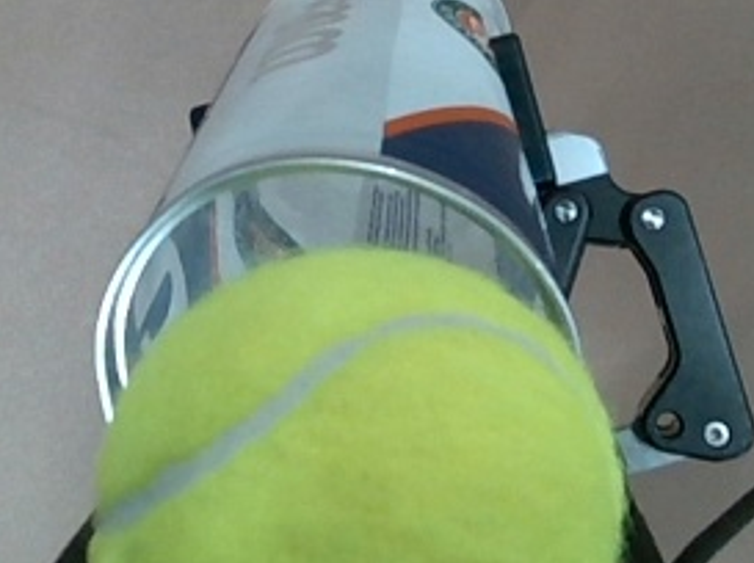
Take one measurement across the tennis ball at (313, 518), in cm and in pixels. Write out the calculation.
True span ≈ 5.6 cm
Edges: (98, 518), (622, 518)
Apparent span = 622 − 98 = 524 px
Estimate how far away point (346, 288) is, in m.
0.12
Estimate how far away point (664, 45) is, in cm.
36.6
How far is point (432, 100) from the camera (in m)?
0.18
